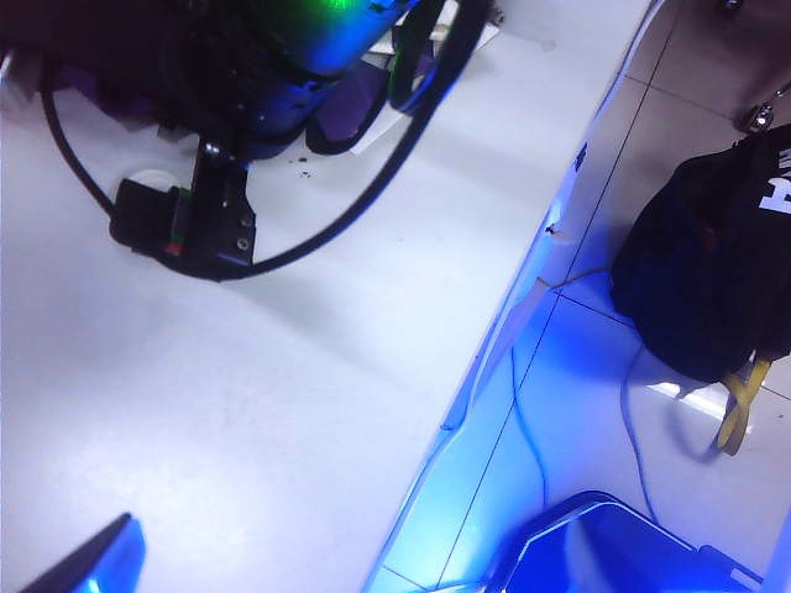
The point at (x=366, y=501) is 0.0 cm above the table.
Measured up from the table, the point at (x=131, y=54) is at 13.2 cm.
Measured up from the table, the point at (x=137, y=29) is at 13.5 cm.
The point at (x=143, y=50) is 13.2 cm above the table.
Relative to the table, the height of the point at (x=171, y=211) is 10.0 cm.
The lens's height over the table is 31.3 cm.
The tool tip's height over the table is 21.0 cm.
